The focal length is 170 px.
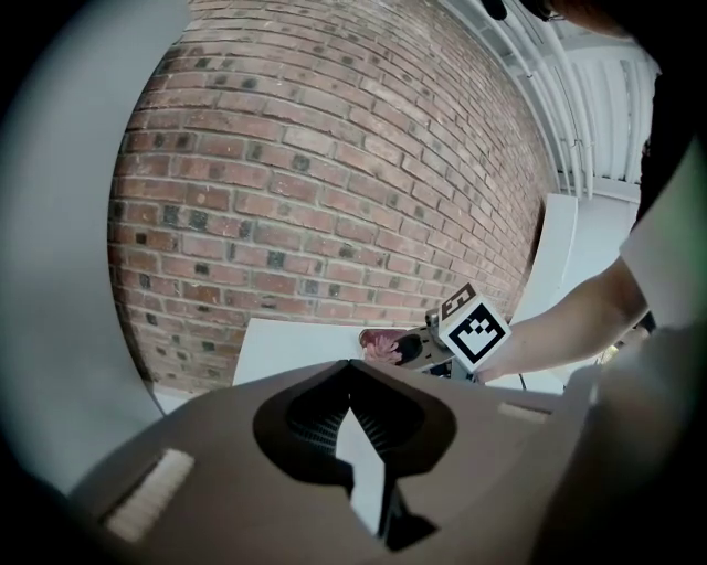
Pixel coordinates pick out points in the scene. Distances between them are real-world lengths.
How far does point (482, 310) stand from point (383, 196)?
38.2cm

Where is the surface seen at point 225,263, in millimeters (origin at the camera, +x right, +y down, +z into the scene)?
(-301, -42, 342)

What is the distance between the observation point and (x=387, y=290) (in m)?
0.537

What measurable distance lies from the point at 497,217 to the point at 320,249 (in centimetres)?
87.9

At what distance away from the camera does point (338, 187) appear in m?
0.375

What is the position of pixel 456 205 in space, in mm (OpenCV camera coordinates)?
(387, -279, 528)

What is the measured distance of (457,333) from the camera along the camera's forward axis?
15.8 centimetres

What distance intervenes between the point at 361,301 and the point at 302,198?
33.7 cm

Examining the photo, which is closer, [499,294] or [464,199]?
[464,199]

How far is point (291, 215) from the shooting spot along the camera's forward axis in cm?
36.2

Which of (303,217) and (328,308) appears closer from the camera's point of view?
(303,217)

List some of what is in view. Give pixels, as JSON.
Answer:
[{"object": "flowers", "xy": [381, 343]}]

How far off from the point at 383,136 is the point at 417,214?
247 millimetres

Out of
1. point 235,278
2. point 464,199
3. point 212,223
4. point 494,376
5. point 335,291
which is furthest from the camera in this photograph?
point 464,199

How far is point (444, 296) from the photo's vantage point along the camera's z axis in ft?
2.183

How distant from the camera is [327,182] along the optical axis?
1.191 ft

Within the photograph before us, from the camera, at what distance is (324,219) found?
391mm

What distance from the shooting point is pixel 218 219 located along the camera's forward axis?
304mm
